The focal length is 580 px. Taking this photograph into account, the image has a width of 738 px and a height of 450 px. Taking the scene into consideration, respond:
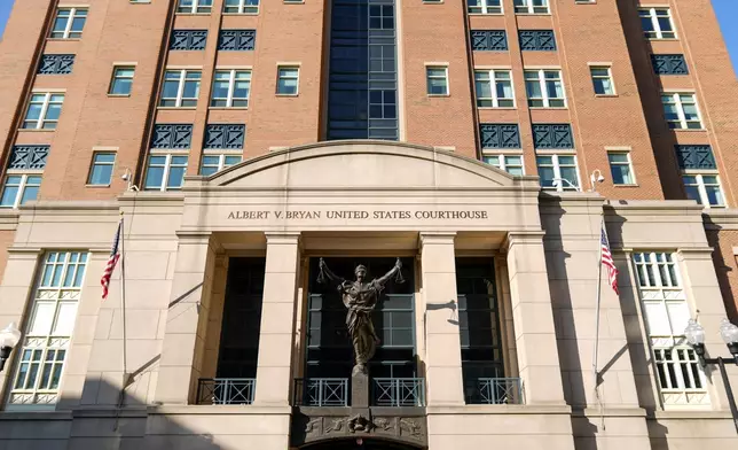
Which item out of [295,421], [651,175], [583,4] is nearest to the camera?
[295,421]

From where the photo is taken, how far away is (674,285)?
2139 centimetres

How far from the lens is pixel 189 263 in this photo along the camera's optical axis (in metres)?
19.4

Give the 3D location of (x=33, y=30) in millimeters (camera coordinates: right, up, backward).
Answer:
(-16654, 9651, -28938)

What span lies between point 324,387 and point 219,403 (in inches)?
138

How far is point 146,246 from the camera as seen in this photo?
2039cm

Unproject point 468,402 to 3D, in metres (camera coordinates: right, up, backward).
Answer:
(3.36, -5.99, -19.72)

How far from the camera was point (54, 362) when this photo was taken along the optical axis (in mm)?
19953

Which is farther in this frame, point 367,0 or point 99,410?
point 367,0

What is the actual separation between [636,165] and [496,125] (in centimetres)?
630

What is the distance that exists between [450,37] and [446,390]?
58.9 feet

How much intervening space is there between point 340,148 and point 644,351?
12.7 metres

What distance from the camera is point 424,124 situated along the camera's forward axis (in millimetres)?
26188

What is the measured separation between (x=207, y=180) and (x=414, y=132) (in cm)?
973

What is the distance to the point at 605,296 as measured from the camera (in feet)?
64.9

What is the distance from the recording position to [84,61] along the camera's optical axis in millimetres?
28422

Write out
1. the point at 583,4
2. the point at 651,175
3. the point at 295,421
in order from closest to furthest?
the point at 295,421, the point at 651,175, the point at 583,4

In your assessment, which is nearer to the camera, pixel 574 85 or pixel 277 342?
pixel 277 342

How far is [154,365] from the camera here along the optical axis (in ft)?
60.7

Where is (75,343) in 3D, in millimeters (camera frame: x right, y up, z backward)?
(-9928, -4006, -19672)

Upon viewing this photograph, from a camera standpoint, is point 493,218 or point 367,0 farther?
point 367,0

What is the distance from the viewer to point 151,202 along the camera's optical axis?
2097 cm

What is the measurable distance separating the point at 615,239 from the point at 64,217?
20.6 meters
